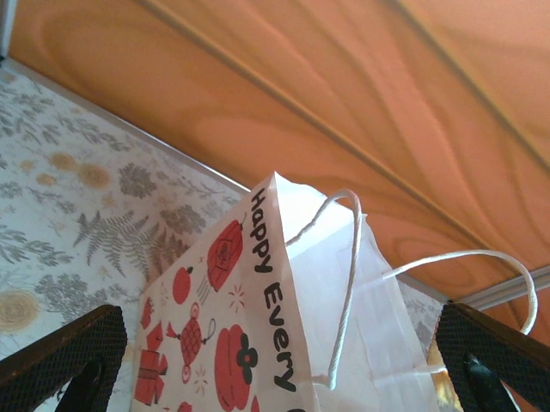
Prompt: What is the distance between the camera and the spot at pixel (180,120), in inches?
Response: Around 22.5 in.

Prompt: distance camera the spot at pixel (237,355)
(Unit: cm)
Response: Around 22.9 cm.

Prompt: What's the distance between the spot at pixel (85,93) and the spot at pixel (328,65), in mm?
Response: Around 389 mm.

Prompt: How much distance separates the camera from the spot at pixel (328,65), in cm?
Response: Around 50.2 cm.

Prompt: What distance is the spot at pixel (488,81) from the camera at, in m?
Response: Around 0.514 m.

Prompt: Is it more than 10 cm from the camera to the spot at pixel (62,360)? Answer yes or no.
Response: No.

